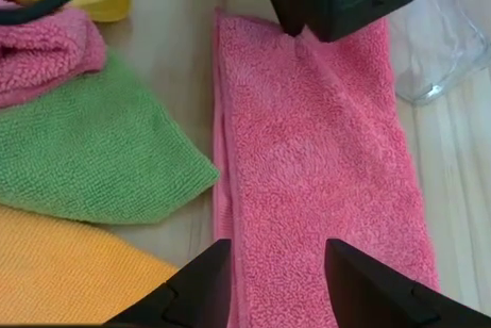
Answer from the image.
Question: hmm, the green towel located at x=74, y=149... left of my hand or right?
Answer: Left.

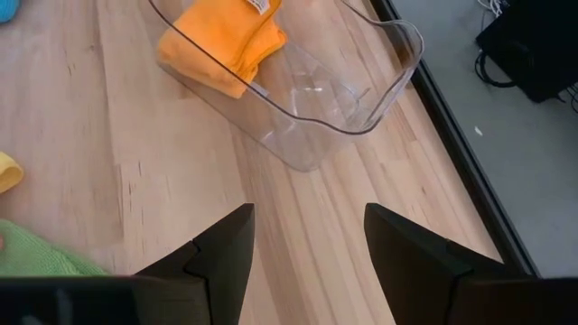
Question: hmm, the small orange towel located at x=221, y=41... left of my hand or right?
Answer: Left.

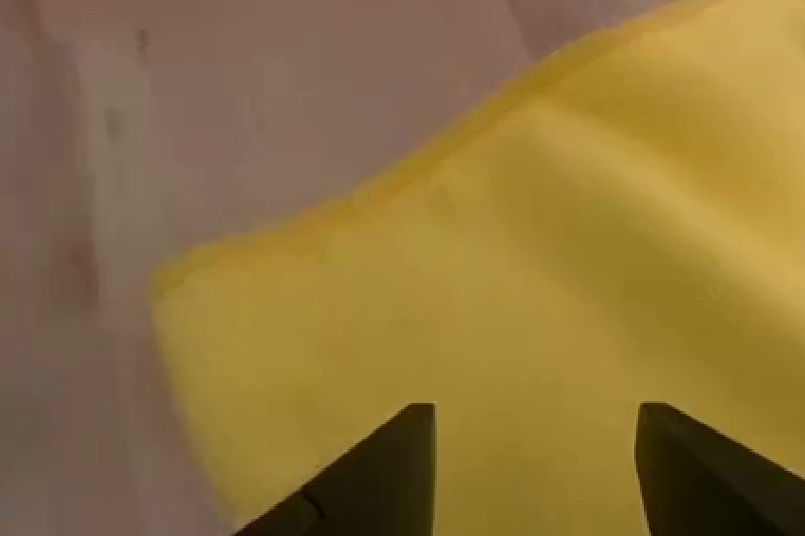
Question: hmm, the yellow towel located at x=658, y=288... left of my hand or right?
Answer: Right.

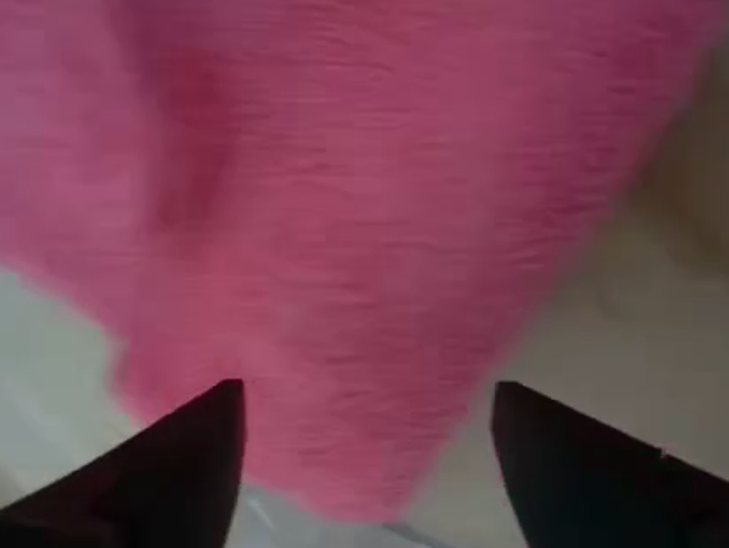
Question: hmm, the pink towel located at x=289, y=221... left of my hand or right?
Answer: Left.

